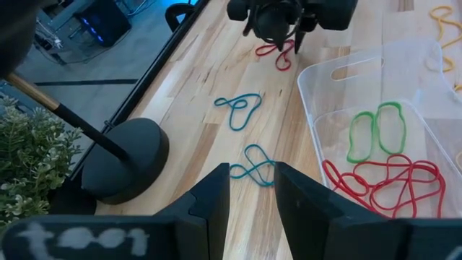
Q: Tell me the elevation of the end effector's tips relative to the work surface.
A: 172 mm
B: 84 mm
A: A: 172 mm
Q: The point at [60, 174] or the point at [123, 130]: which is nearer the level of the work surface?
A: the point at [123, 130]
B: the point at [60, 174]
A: A: the point at [123, 130]
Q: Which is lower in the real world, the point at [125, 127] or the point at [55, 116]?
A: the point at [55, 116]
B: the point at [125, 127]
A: B: the point at [125, 127]
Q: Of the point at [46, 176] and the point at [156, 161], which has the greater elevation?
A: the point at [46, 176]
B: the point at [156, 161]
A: A: the point at [46, 176]
